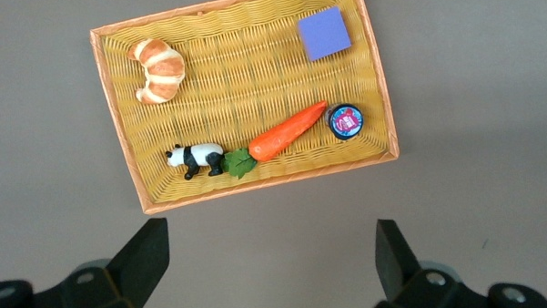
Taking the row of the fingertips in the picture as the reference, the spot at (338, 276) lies below it.
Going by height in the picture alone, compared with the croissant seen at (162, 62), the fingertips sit lower.
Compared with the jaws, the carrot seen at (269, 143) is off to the left.
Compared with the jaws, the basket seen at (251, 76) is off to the left.
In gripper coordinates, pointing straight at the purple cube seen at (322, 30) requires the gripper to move up.
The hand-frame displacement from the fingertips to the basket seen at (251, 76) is 5.9cm to the left, 7.6cm up and 41.4cm forward.
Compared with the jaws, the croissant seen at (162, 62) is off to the left.
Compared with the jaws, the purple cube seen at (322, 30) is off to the right.
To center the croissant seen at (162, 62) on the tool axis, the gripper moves 18.5cm to the left and 9.6cm up.
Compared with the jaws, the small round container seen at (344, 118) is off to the right.
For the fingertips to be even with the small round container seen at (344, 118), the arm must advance 32.9cm.
